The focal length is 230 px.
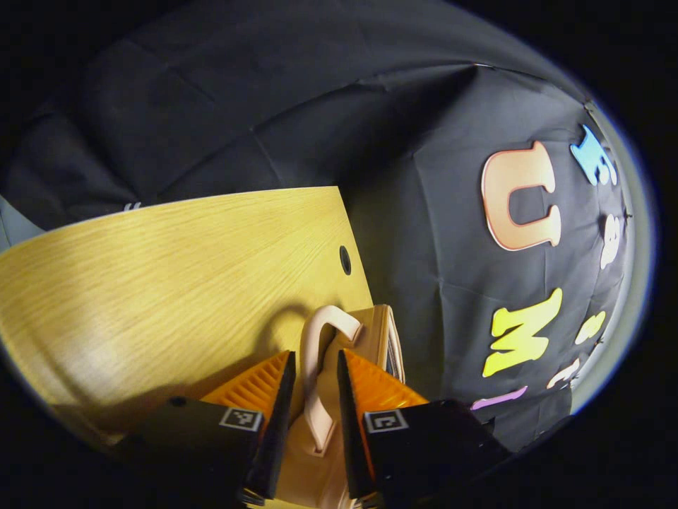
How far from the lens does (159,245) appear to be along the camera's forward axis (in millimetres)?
70

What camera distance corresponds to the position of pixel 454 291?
18.84 inches

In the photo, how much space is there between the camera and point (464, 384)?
1.863 ft

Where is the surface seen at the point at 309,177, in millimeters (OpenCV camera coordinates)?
(-62, -191, 462)

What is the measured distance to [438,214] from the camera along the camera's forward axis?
428mm

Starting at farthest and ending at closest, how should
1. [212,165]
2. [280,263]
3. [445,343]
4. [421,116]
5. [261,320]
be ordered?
[445,343], [212,165], [421,116], [280,263], [261,320]

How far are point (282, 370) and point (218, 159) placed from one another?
0.530m

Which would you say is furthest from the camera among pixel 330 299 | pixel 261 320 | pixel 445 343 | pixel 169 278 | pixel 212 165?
pixel 445 343

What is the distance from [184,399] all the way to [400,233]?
0.465m

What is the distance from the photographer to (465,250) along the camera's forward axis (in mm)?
442

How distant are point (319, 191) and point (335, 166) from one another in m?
0.174

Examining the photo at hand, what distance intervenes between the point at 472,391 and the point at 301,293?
856mm

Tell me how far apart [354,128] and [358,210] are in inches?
7.93

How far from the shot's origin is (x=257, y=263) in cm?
13.7

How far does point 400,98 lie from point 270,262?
0.454 m

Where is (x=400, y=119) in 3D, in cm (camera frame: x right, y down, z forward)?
(12.9, -31.1, 36.8)

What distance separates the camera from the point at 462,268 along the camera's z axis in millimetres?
457

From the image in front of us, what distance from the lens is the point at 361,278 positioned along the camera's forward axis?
1.540 ft

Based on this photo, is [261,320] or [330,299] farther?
[330,299]

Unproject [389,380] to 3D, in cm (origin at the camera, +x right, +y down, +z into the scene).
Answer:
(2.6, 7.1, 9.3)

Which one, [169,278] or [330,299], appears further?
[330,299]

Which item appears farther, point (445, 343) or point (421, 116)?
point (445, 343)

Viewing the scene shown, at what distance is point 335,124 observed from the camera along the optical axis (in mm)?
393
